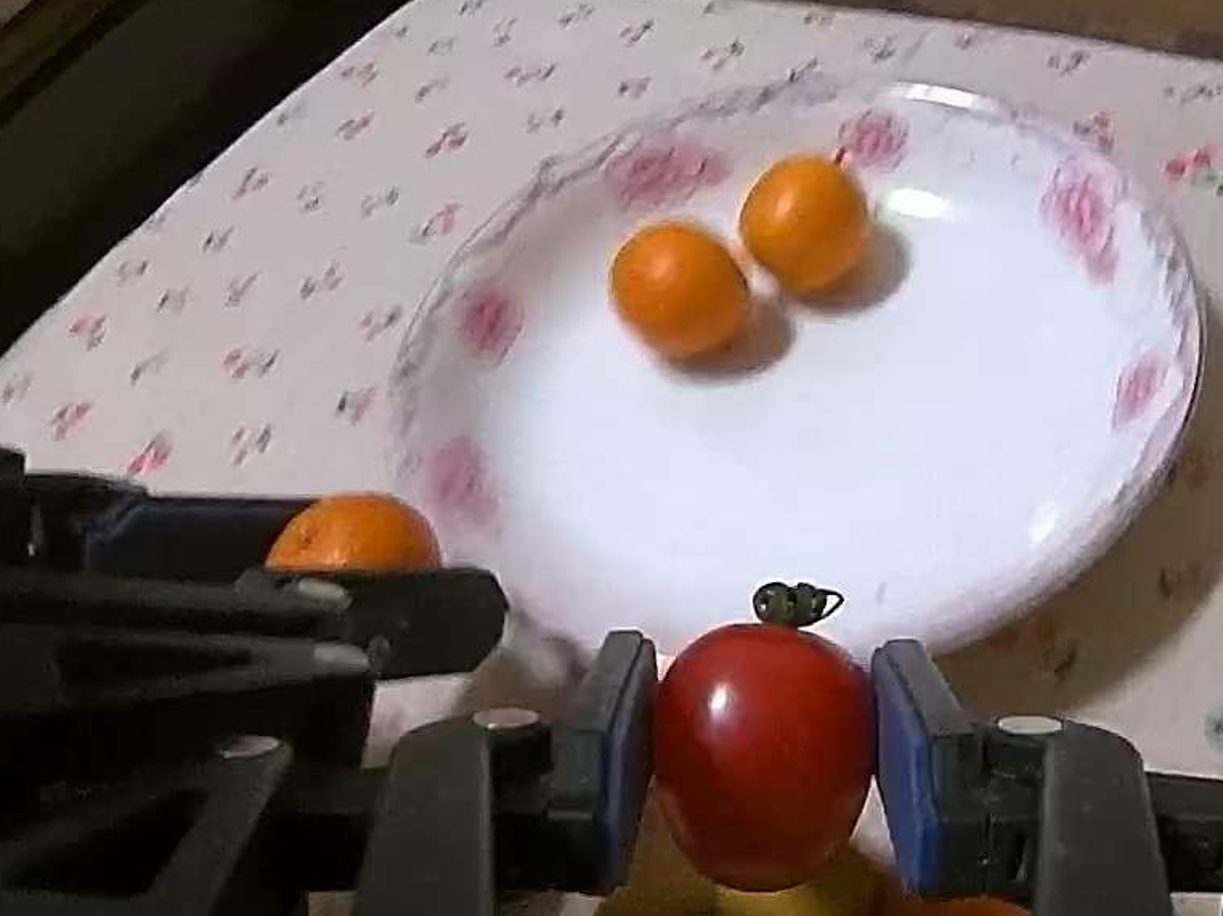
**Question:** Between the flowered plate at pixel (928, 441) and the yellow fruit at pixel (804, 225), what's the distance?
[A] 14.0 centimeters
[B] 30.7 centimeters
[C] 6.4 centimeters
[D] 2.9 centimeters
**Answer:** C

**Question:** How wide should I open the fingers to get around the yellow fruit at pixel (804, 225)?
[A] 5.0 centimeters
[B] 7.4 centimeters
[C] 3.3 centimeters
**Answer:** C

**Question:** Depth to the yellow fruit at pixel (804, 225), please.
[A] 63.5 centimeters
[B] 29.5 centimeters
**Answer:** B

